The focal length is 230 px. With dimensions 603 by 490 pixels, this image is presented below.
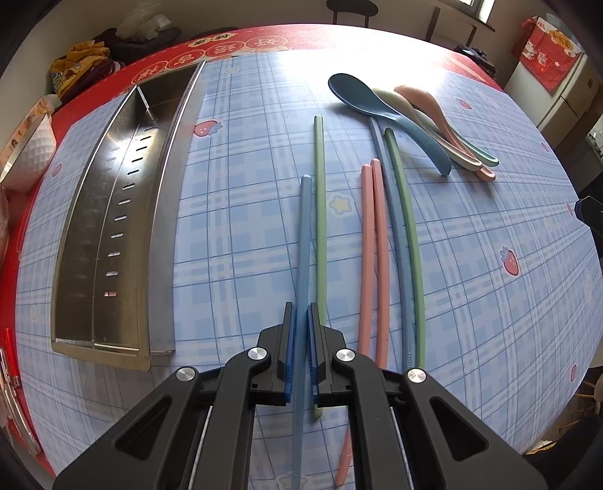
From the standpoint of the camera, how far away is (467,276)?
13.8 centimetres

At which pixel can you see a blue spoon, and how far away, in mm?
(381, 113), 178 mm

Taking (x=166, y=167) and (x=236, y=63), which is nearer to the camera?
(x=166, y=167)

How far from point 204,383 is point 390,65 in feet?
1.354

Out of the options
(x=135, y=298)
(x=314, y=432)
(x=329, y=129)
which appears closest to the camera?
(x=314, y=432)

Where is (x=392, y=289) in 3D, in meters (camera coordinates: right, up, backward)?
(0.057, -0.024, -0.135)

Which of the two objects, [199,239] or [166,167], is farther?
[199,239]

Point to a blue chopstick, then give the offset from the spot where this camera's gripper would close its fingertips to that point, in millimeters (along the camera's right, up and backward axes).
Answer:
[303,264], offset (3, 27, -8)

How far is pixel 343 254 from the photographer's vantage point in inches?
5.58

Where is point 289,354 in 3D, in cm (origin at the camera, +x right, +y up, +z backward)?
(-0.4, -4.0, -8.3)

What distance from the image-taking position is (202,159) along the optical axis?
0.168 meters

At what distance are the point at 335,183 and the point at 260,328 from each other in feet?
0.360

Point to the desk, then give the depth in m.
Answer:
(490, 302), 0.130 m

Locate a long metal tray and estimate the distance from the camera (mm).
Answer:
(113, 211), 150 mm

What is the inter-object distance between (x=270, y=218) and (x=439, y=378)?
0.510 ft

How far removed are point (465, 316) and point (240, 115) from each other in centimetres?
25.3

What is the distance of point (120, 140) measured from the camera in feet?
0.531

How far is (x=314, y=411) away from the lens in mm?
107

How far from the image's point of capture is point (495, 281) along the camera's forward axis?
13.6cm

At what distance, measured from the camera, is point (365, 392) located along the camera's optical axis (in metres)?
0.060

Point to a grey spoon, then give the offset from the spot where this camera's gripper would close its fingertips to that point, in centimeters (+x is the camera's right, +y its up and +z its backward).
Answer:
(426,120), offset (13.0, 16.9, -5.5)

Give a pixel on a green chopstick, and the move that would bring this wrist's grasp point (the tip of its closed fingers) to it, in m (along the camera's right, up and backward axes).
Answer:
(320, 211), offset (0.014, 0.060, -0.021)

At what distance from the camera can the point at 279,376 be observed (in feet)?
0.237
